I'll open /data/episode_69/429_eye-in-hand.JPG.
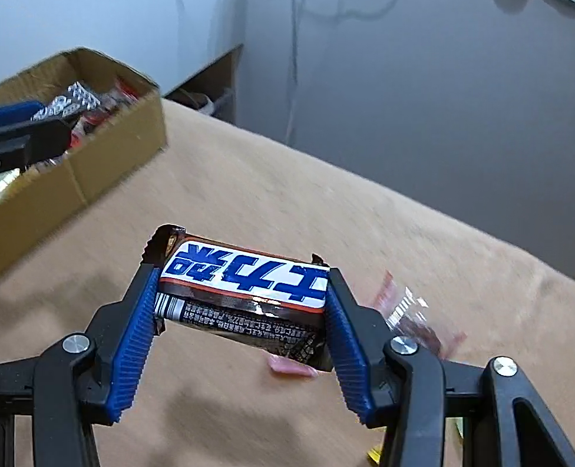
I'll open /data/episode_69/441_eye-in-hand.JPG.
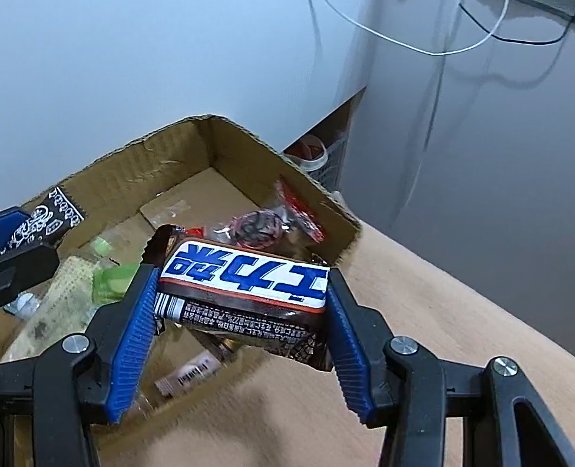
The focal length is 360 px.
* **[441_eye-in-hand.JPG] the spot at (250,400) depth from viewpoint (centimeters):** 21
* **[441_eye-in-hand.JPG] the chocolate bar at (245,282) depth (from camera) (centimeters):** 11
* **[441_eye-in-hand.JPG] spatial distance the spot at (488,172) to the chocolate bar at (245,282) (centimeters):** 63
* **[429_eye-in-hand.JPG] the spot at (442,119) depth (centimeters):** 62
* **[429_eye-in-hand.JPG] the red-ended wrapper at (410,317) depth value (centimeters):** 21
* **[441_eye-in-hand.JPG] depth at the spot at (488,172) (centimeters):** 59
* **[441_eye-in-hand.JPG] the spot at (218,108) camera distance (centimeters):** 37
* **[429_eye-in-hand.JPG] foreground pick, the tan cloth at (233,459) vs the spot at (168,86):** tan cloth at (233,459)
